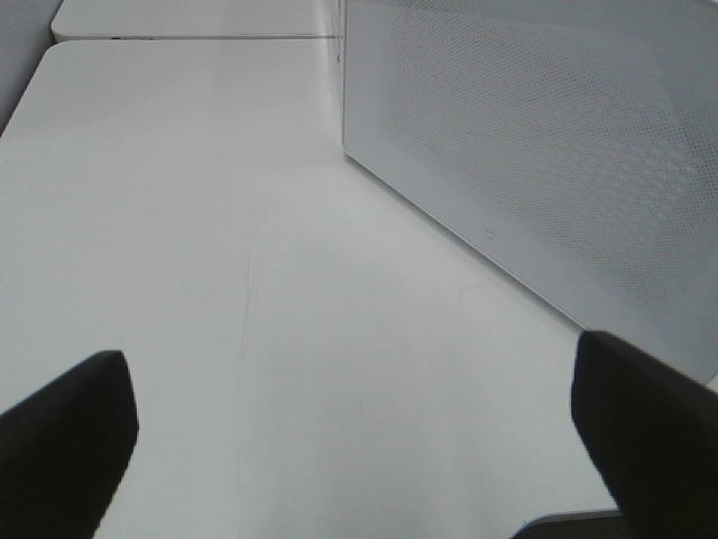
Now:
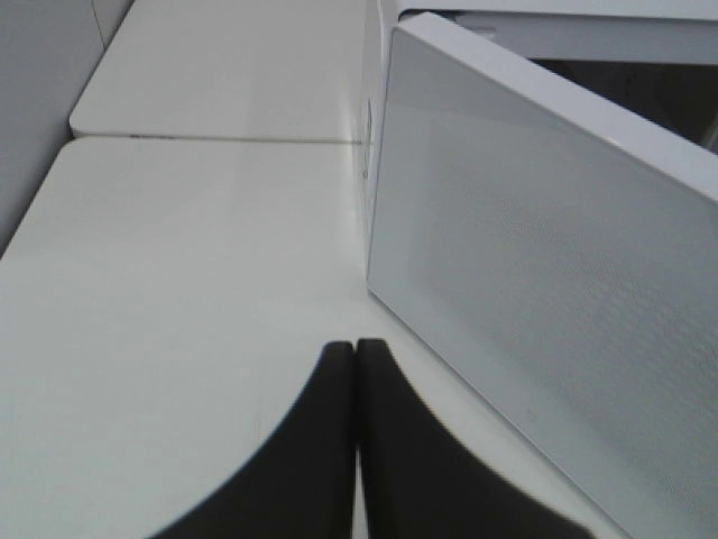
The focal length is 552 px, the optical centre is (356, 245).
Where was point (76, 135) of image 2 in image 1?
[59, 39]
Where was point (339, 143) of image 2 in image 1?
[314, 37]
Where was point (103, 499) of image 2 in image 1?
[110, 321]
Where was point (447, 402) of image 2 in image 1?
[417, 240]
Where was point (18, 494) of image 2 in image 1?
[32, 322]
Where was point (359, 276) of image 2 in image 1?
[336, 147]
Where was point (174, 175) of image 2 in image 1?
[156, 70]
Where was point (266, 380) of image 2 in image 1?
[252, 229]
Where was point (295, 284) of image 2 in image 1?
[276, 155]
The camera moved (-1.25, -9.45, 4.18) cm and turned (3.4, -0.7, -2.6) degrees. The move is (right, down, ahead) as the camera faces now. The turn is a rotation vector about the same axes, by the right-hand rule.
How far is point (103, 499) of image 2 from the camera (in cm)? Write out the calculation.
Match in image 1: (110, 321)
Lens distortion: small
Corrected for the turn = (110, 321) rotated by (-3.4, 0.7, 2.6) degrees = (112, 343)
Shift in y = 343 - 499 = -156 px
Pixels from centre = 343 - 245 = 98 px
Depth = (focal length * move down - pixels from centre * move ahead) / shift = (552 * (-9.45) - 98 * 4.18) / (-156) = (-5216.4 - 409.64) / (-156) = -5626.04 / (-156) = 36.1 cm
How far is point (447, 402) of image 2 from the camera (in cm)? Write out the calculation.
Match in image 1: (417, 240)
Lens distortion: small
Corrected for the turn = (417, 240) rotated by (-3.4, 0.7, 2.6) degrees = (423, 276)
Shift in y = 276 - 402 = -126 px
Pixels from centre = 276 - 245 = 31 px
Depth = (focal length * move down - pixels from centre * move ahead) / shift = (552 * (-9.45) - 31 * 4.18) / (-126) = (-5216.4 - 129.58) / (-126) = -5345.98 / (-126) = 42.4 cm
